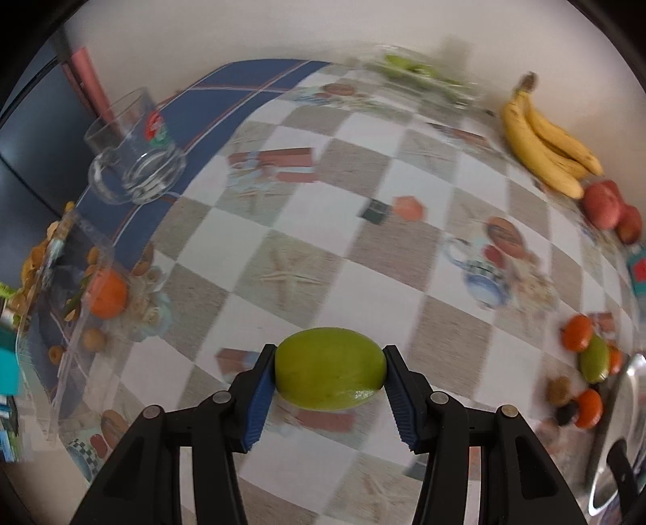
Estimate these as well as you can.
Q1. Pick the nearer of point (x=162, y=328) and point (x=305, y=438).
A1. point (x=305, y=438)

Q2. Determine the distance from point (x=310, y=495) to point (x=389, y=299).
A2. 15.4 centimeters

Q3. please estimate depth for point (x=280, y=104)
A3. 25.2 centimeters

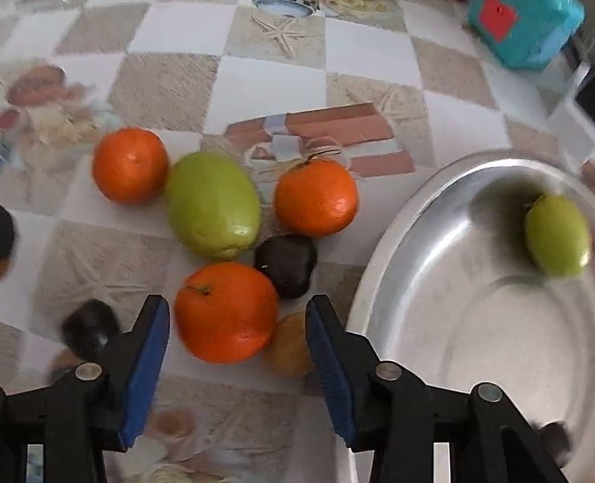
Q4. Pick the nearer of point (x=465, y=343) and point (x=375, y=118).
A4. point (x=465, y=343)

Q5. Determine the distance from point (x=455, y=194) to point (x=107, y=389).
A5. 15.6 centimeters

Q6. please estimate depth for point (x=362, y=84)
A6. 20.4 centimeters

